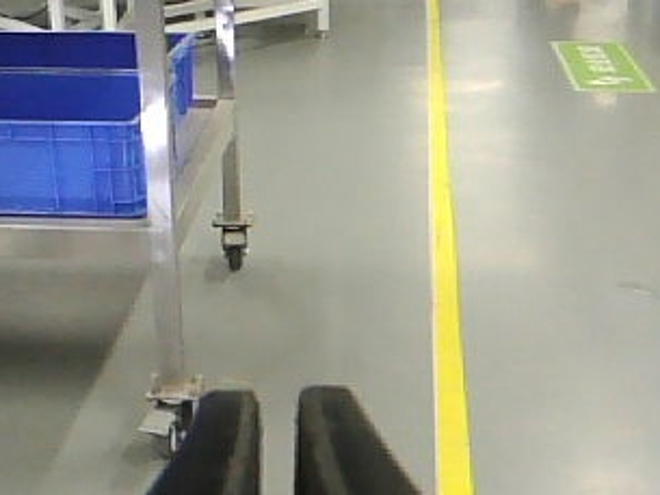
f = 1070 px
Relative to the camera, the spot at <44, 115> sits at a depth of 1.74 meters.
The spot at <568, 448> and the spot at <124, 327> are 0.82 meters apart.
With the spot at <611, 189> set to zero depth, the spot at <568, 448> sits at -1.13 meters.
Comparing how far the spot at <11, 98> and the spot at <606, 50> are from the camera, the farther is the spot at <606, 50>.
